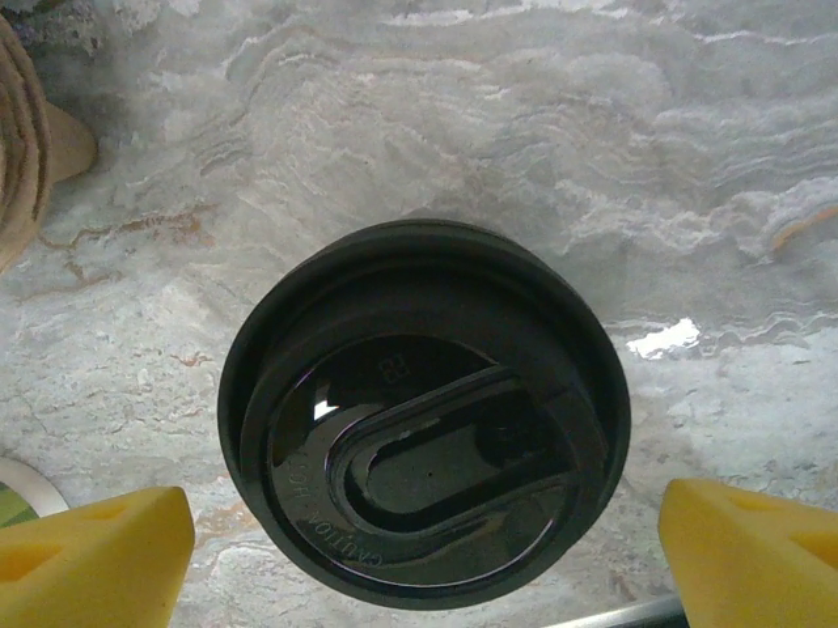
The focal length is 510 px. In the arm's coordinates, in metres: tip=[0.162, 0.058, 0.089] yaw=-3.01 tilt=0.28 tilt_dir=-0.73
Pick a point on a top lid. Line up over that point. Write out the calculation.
Top lid: pixel (422, 412)
Going straight down, the gripper lands at: (432, 490)
Offset right in the picture ≈ -0.001 m
Offset up in the picture ≈ 0.017 m
Picture right, in the arm's axes = (cos(yaw), sin(yaw)) = (cos(-3.01), sin(-3.01)) = (-0.991, -0.131)
Picture up, in the arm's axes = (-sin(yaw), cos(yaw)) = (0.131, -0.991)
Move = offset right · picture right + offset up · picture up = -0.001 · (-0.991, -0.131) + 0.017 · (0.131, -0.991) = (0.003, -0.017) m
New position = tip + move = (0.162, 0.058) + (0.003, -0.017) = (0.165, 0.041) m
Distance to move = √(0.003² + (-0.017)²) = 0.017 m
Already lined up (within 0.02 m)? 0.017 < 0.02, so yes
